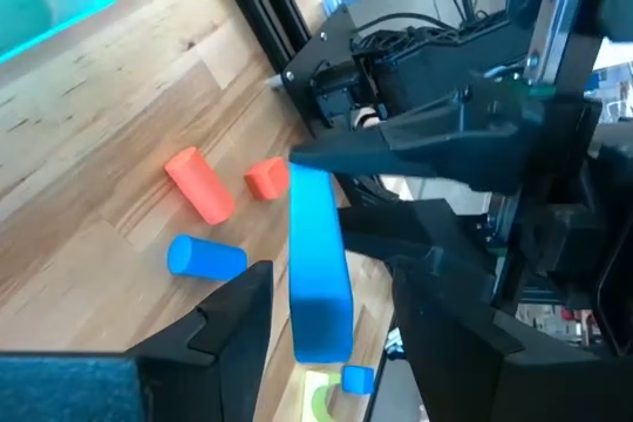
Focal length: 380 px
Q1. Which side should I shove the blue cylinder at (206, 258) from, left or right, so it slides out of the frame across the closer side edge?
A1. Right

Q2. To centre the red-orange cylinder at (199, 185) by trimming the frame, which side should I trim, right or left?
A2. Right

